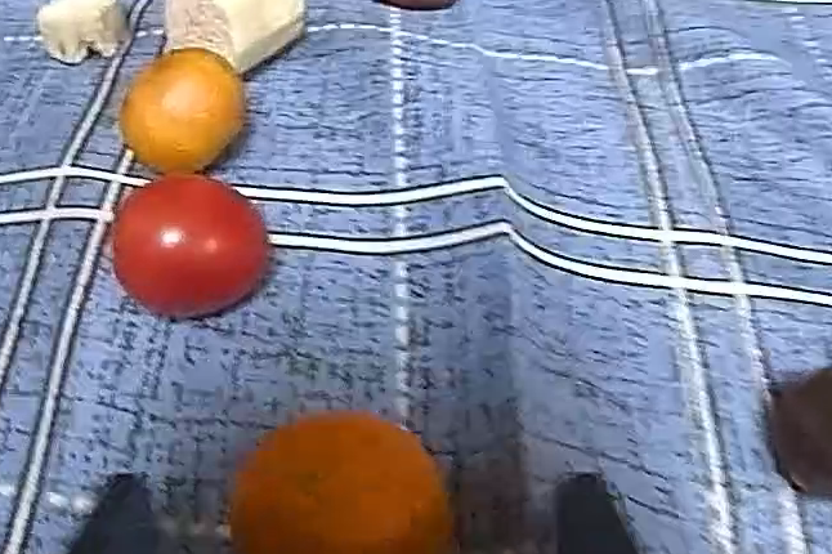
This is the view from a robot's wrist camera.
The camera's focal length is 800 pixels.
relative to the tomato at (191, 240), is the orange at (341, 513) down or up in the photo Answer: down
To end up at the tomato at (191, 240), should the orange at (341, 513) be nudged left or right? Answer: left
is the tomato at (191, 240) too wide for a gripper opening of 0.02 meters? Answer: yes
